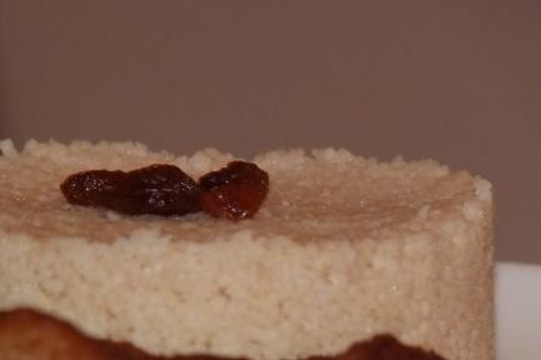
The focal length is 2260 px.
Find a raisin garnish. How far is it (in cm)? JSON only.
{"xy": [170, 190], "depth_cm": 35.6}
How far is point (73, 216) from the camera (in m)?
0.36
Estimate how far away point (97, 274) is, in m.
0.33
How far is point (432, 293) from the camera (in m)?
0.35
